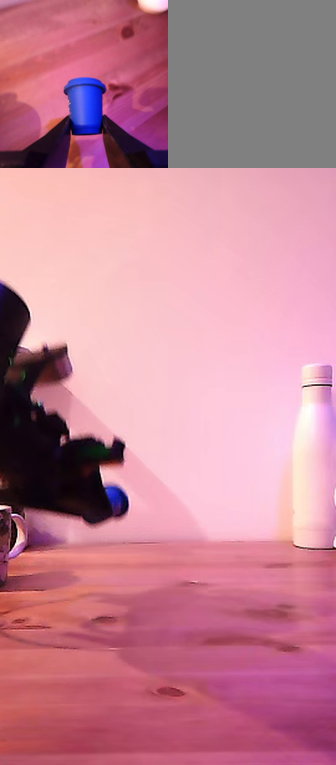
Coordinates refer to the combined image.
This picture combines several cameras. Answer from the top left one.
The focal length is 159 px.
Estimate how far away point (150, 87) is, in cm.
24.3
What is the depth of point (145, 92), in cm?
23.7
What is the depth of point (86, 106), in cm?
11.3
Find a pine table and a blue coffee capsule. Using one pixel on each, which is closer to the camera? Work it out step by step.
Pine table: pixel (19, 63), depth ~ 26.5 cm
Blue coffee capsule: pixel (84, 105), depth ~ 11.3 cm
Comparison: 11.3 < 26.5
Answer: blue coffee capsule
